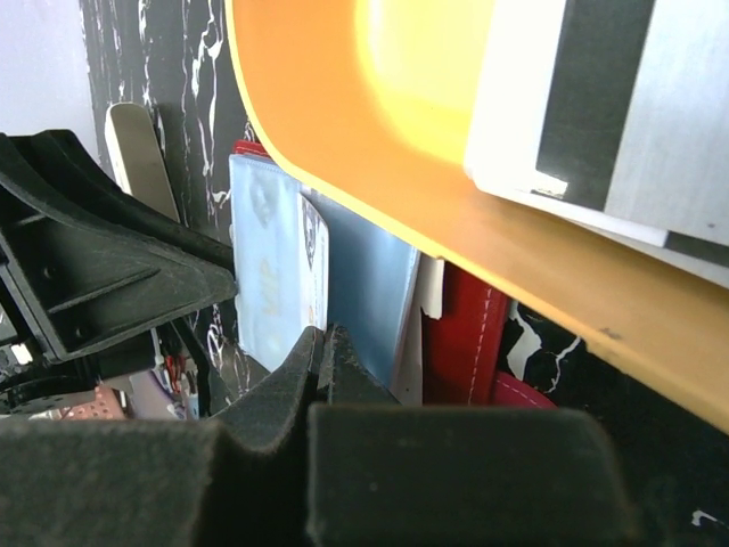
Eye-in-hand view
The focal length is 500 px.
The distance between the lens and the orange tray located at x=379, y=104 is 13.2 cm.
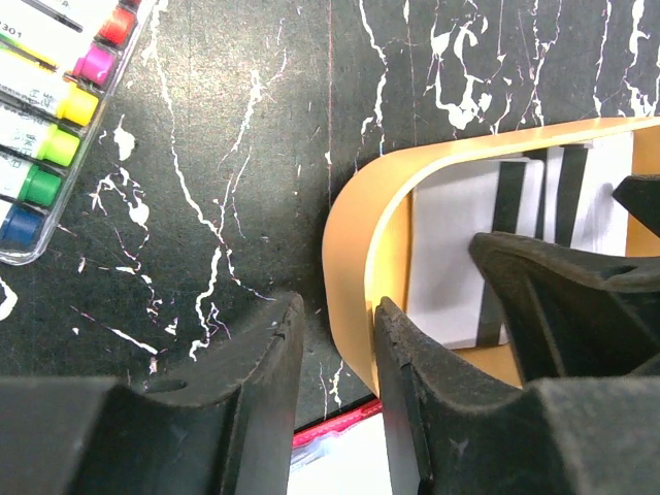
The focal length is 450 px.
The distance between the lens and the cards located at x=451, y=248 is 18.9 cm.
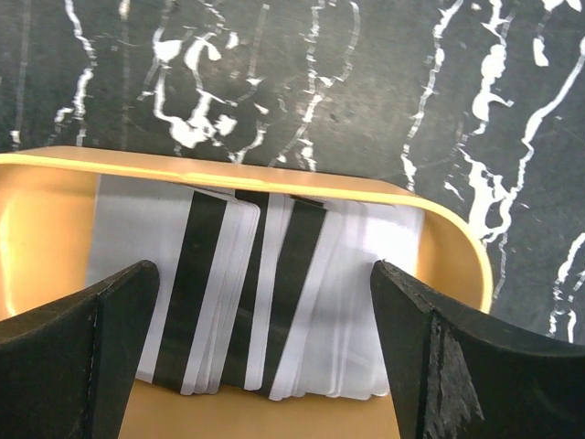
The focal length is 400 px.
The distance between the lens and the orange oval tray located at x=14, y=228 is 15.4 cm.
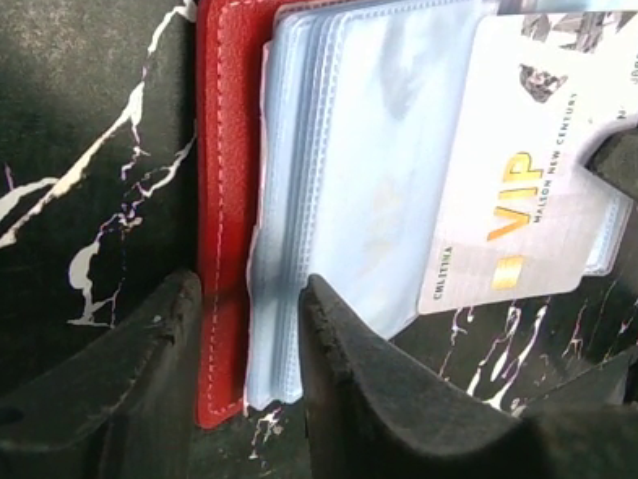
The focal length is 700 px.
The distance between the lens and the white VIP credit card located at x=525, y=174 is 18.4 cm.
